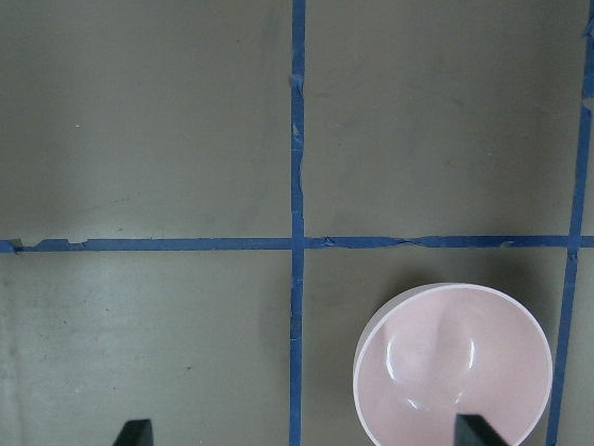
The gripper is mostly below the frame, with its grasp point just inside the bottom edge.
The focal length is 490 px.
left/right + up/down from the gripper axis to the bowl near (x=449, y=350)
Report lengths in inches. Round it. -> The gripper should go 6 inches right and 2 inches down.
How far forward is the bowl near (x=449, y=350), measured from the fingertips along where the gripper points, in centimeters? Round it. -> Estimated 26 centimeters.
